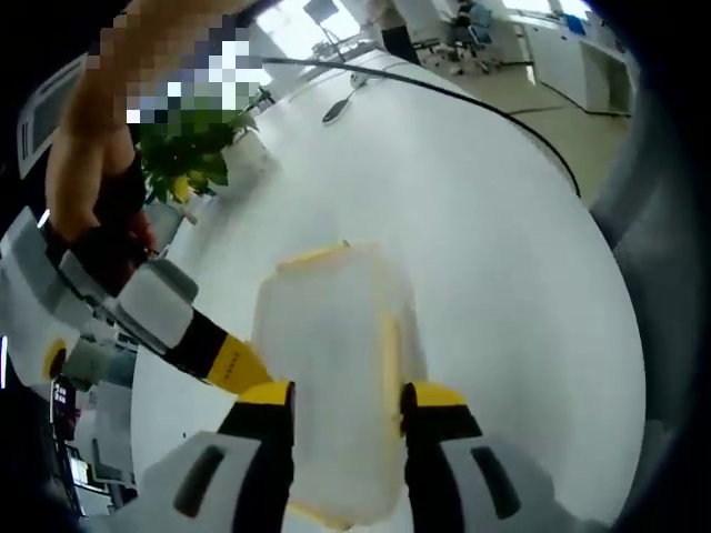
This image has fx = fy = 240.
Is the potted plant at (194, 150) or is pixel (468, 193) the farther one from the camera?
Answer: potted plant at (194, 150)
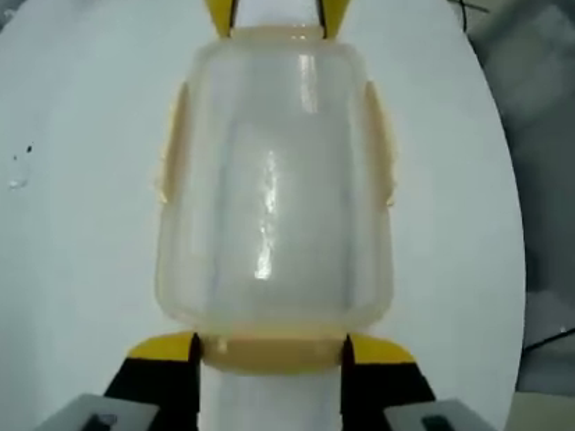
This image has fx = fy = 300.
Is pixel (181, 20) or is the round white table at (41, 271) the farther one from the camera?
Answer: pixel (181, 20)
